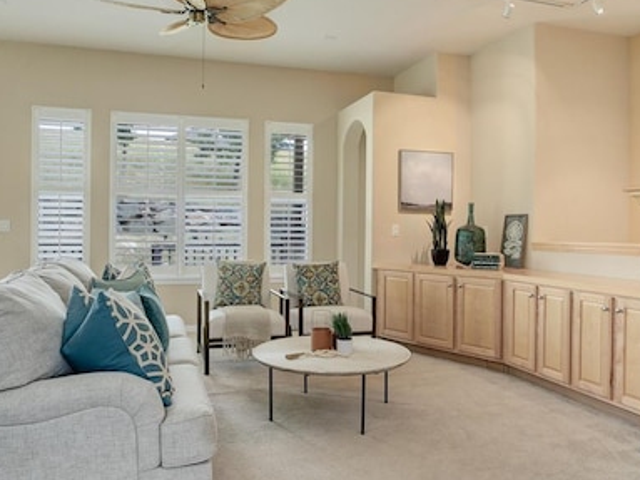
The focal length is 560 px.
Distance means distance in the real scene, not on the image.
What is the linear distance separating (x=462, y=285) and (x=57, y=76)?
449 centimetres

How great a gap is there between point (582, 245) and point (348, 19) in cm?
273

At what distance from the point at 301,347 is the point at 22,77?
414 centimetres

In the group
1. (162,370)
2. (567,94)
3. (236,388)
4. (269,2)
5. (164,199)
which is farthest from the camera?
(164,199)

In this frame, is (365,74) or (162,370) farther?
(365,74)

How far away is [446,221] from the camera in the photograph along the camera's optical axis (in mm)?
5860

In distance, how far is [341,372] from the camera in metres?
3.08

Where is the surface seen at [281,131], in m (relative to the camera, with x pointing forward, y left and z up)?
(6.42, 0.43, 1.25)

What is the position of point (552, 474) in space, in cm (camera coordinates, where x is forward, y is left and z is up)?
(269, -112, -112)

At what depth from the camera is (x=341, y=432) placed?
3.24 metres

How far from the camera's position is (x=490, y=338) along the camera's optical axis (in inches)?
183

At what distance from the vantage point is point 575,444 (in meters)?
3.07

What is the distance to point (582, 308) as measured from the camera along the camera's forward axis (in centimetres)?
372

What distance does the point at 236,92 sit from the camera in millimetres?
6243

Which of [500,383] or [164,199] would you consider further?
[164,199]

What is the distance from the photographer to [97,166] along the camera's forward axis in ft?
19.2

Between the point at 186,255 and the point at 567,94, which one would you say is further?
the point at 186,255

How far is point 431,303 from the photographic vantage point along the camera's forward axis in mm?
5169

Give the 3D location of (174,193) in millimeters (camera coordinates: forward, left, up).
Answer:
(6107, 1559, 510)

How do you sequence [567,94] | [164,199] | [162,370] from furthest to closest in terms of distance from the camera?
[164,199], [567,94], [162,370]

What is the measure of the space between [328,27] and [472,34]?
1366 millimetres

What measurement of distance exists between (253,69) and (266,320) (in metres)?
3.10

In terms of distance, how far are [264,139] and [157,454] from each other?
468 cm
